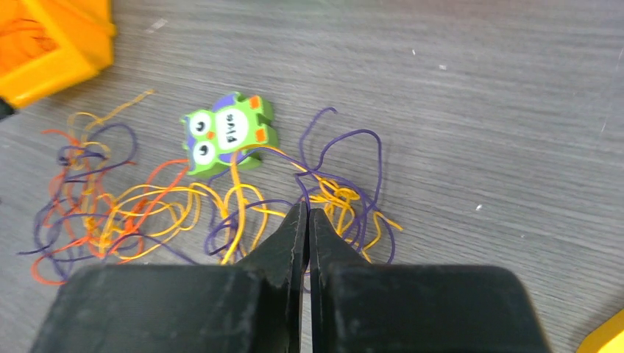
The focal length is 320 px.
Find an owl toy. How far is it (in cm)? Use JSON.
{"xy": [226, 128], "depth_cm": 22.8}
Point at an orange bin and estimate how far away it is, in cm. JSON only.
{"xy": [57, 32], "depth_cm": 25.1}
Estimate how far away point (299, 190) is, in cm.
22.3
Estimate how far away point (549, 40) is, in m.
0.185
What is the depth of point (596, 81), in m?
0.174
